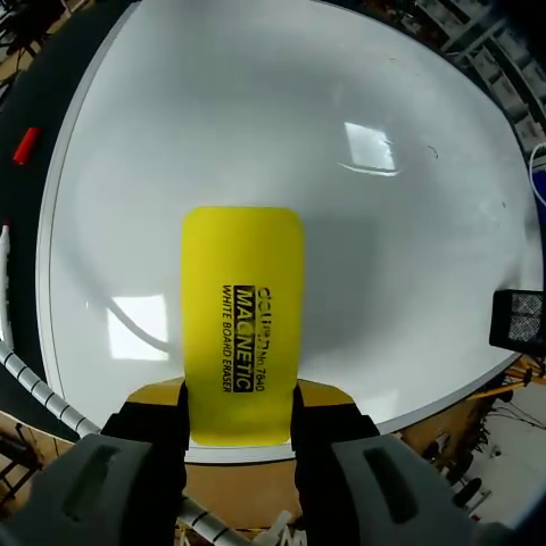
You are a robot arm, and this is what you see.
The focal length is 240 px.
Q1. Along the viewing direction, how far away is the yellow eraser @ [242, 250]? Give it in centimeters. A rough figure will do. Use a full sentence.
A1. The distance between the lens and the yellow eraser @ [242, 250] is 9 cm.

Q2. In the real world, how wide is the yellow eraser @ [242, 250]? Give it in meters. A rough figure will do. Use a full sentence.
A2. The breadth of the yellow eraser @ [242, 250] is about 0.04 m.

